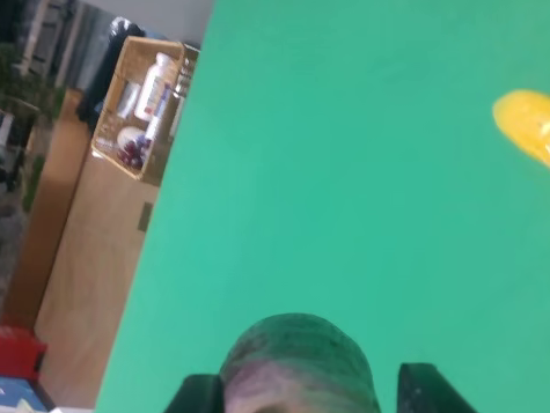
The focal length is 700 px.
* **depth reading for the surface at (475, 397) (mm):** 373
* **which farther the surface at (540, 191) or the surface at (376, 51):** surface at (376, 51)
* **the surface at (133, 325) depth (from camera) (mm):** 716
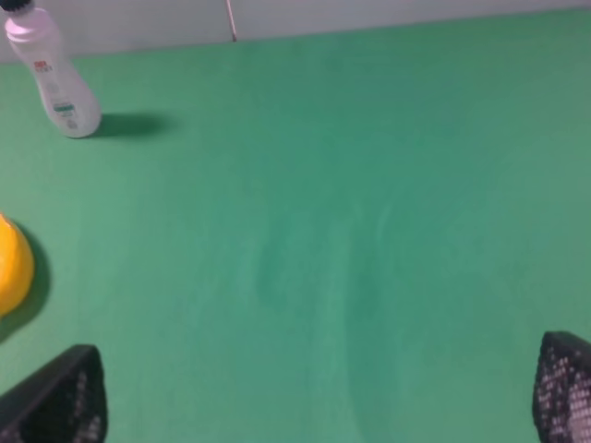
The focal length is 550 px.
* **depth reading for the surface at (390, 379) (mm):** 376
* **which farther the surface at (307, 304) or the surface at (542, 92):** surface at (542, 92)
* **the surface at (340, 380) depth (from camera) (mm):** 378
